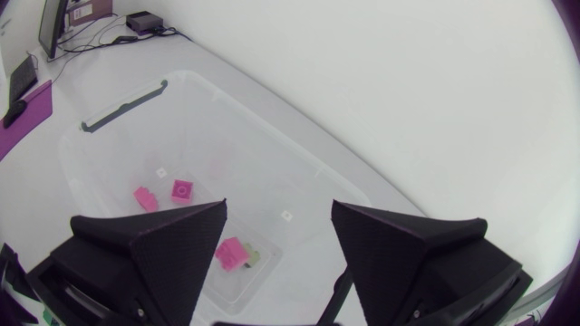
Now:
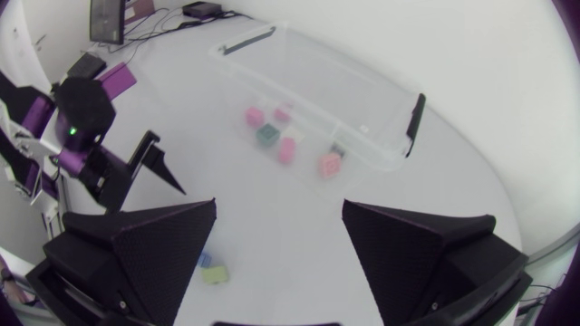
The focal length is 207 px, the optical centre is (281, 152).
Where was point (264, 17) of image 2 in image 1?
[202, 39]
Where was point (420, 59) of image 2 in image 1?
[377, 114]
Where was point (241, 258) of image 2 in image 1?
out of view
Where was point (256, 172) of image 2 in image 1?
hidden
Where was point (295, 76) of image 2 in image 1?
[198, 146]
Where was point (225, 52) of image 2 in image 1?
[89, 130]
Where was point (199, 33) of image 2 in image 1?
[131, 53]
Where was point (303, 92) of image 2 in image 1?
[208, 167]
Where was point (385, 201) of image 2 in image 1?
[303, 311]
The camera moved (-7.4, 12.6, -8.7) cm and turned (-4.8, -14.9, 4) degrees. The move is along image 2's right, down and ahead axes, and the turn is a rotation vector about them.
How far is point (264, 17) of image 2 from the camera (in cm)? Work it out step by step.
Match in image 1: (202, 39)
Lens distortion: too large to triangulate
Depth ≈ 74.0 cm
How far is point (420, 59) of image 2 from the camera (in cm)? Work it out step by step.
Match in image 1: (377, 114)
Lens distortion: too large to triangulate
Depth ≈ 44.8 cm
